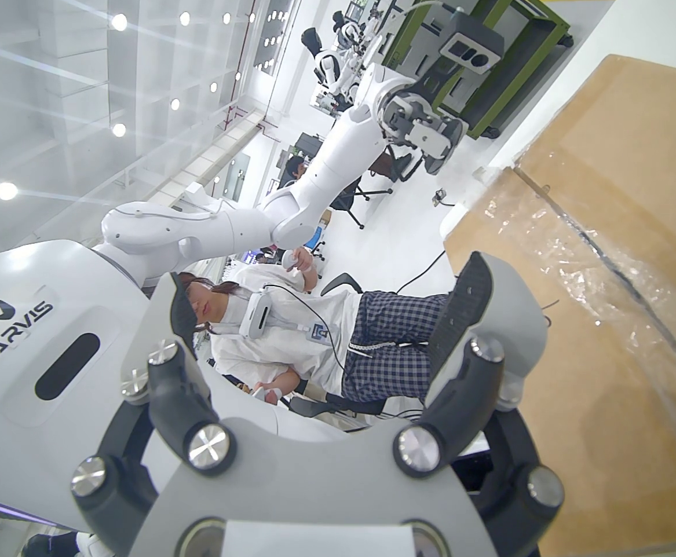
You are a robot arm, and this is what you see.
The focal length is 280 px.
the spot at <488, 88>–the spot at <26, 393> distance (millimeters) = 2072
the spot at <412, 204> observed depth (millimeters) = 2214
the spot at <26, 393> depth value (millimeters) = 216
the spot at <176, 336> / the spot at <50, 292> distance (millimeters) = 295
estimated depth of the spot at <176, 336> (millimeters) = 84
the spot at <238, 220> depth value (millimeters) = 518
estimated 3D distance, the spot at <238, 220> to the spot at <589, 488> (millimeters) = 549
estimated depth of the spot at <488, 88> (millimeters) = 1483
